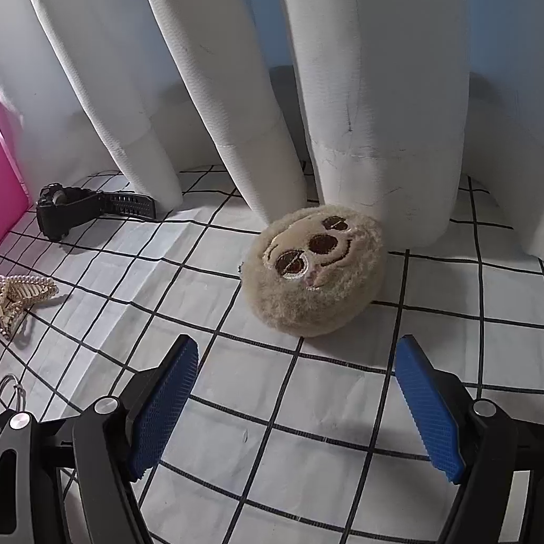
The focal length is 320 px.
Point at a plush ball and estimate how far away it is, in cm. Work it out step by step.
Pixel: (313, 269)
Opposite edges: (243, 286), (385, 256)
Size in pixels = √((385 − 243)² + (286 − 256)²) = 145 px
True size ≈ 7.0 cm
Distance from the camera = focal length × true size / size in pixels = 320 × 7.0 / 145 = 15.4 cm
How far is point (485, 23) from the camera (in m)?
0.137
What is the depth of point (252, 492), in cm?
11.7
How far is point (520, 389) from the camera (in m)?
0.124
